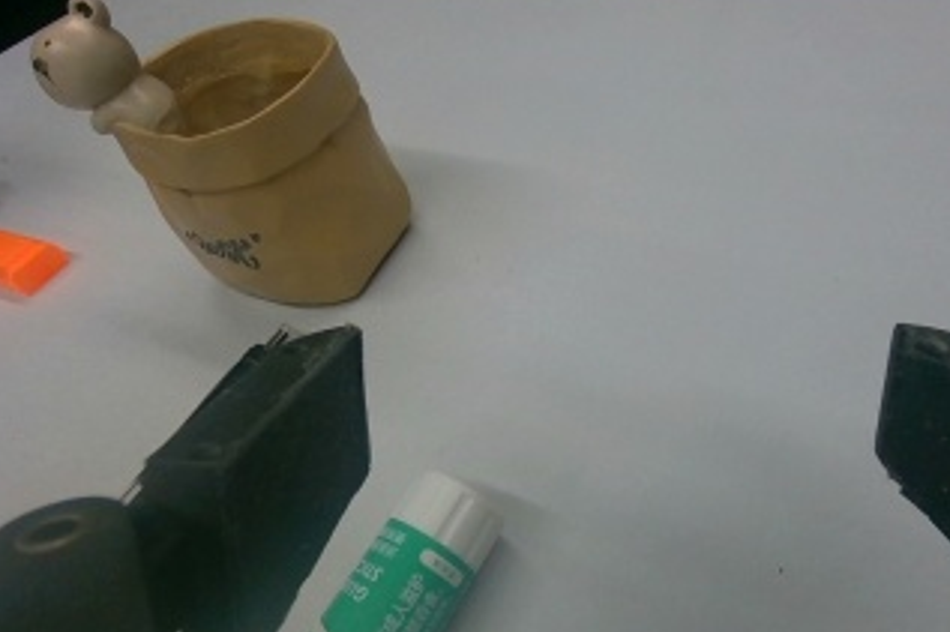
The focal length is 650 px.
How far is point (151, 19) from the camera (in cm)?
46.9
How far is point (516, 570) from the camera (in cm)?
16.3
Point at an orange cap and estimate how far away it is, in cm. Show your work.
Location: (10, 259)
Edge pixels: (4, 287), (20, 235)
Size in pixels = sqrt((20 - 4)^2 + (287 - 235)^2) = 54 px
Real size: about 2.4 cm
Distance from the camera = focal length * real size / size in pixels = 650 * 2.4 / 54 = 28.9 cm
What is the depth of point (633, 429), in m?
0.182
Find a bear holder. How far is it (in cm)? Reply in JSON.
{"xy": [265, 82], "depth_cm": 23.6}
